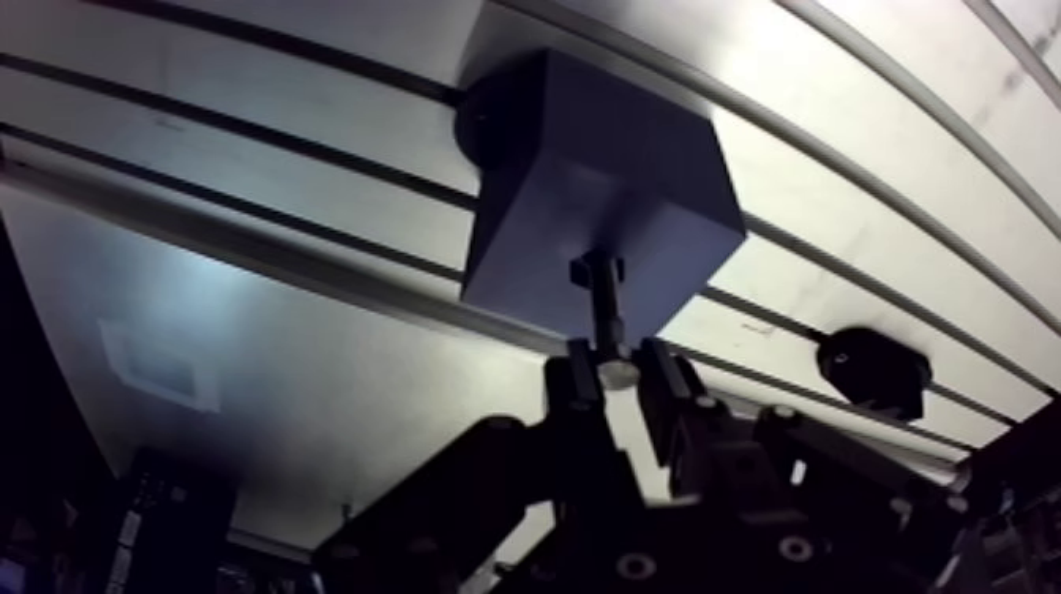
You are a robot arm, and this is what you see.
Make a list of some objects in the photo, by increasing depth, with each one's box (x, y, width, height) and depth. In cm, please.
- dark gray box: [456, 51, 289, 290]; 17.2 cm
- black plastic part: [573, 250, 57, 112]; 19.4 cm
- black plastic part: [816, 327, 116, 95]; 31.5 cm

